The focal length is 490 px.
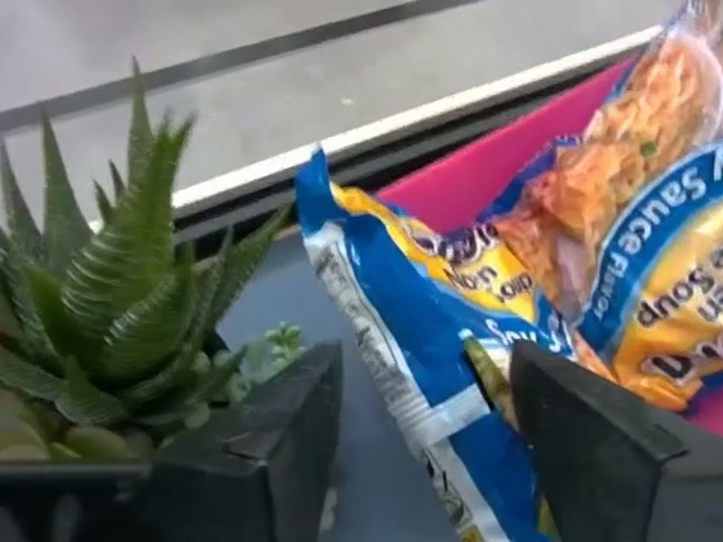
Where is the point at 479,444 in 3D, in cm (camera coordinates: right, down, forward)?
(2.6, 3.8, 10.6)

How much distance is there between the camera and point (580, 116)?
0.626 ft

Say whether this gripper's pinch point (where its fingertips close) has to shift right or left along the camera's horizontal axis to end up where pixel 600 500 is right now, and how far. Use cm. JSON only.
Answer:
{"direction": "right", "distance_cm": 2.0}

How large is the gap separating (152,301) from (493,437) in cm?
8.4

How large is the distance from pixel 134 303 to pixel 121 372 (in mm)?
18

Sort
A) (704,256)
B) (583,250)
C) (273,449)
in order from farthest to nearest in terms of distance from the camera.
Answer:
(583,250)
(704,256)
(273,449)

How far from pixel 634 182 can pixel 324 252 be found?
0.104 m

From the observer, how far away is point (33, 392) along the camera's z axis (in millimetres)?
113

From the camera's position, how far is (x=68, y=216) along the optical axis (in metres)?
0.140

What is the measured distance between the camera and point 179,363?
0.416 feet

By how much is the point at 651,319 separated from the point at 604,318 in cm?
1.5

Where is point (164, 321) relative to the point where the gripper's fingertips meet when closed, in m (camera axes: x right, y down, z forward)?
(-0.063, -0.008, 0.011)

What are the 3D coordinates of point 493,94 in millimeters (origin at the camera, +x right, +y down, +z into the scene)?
(69, -92, 252)

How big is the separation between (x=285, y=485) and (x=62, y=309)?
78 mm

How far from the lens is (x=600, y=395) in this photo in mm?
75

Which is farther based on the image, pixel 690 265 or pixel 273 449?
pixel 690 265

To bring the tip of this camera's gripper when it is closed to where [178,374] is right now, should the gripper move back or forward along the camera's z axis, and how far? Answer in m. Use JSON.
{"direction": "forward", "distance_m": 0.019}

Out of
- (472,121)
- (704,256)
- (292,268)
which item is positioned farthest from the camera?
(472,121)

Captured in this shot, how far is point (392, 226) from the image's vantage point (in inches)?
5.04

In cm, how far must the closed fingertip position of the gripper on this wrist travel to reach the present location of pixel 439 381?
0.7

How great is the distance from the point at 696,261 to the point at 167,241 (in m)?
0.154

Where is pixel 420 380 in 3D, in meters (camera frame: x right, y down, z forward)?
(0.014, 0.025, 0.112)

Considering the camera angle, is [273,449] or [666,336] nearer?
[273,449]

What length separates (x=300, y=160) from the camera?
0.235 metres

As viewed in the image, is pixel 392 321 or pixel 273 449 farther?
pixel 392 321

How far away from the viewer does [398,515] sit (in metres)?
0.181

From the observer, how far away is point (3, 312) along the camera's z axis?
4.28 inches
